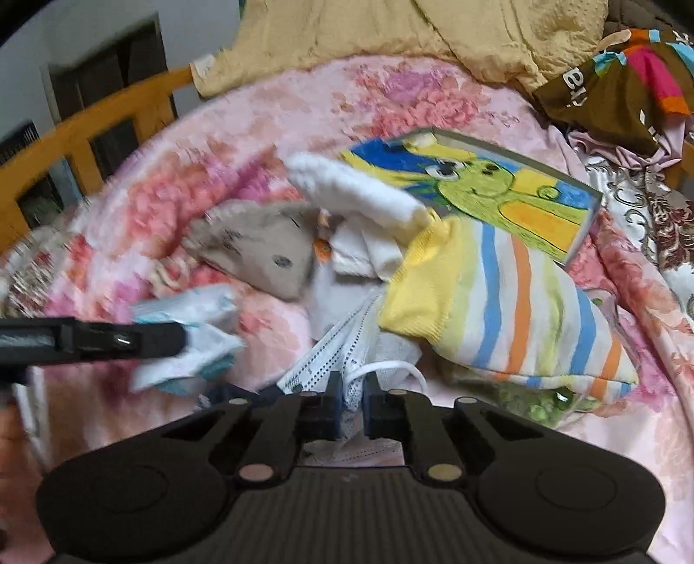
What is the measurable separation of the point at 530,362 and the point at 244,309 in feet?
0.727

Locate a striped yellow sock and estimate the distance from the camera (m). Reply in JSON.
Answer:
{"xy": [503, 313], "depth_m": 0.165}

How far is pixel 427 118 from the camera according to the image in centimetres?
59.6

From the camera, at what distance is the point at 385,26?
617mm

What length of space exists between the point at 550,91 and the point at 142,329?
79.7 centimetres

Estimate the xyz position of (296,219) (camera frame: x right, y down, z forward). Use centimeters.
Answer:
(-5.1, -7.5, 28.4)

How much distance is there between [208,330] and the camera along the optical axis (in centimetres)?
16.1

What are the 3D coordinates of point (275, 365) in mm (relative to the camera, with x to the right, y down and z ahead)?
(-59, 49, 240)

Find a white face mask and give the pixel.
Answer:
(330,360)

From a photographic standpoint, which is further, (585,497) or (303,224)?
(303,224)

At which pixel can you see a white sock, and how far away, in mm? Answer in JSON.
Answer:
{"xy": [351, 195], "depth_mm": 198}

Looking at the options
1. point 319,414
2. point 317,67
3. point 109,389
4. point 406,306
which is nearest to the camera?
point 319,414

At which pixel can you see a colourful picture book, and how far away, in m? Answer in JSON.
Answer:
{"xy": [499, 187], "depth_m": 0.437}

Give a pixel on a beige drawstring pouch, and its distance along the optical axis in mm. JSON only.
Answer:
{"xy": [260, 252], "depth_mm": 267}

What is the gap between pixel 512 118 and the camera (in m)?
0.564

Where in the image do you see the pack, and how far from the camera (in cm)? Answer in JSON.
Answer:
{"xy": [191, 330], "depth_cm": 15.5}

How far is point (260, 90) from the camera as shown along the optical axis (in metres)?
0.553

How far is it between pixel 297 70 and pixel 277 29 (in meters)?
0.302

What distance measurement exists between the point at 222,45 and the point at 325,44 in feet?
2.420

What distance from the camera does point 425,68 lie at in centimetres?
62.2

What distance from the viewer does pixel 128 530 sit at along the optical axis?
31 millimetres

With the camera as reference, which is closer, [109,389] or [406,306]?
[406,306]

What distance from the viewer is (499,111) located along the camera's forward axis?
574 millimetres
